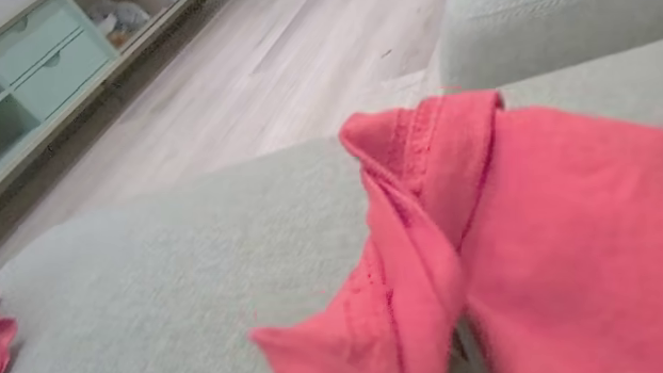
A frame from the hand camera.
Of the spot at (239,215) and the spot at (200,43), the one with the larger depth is the spot at (200,43).
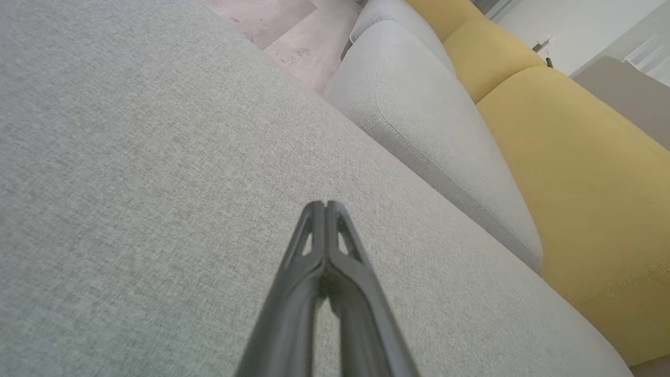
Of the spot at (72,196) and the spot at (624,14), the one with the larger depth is the spot at (624,14).
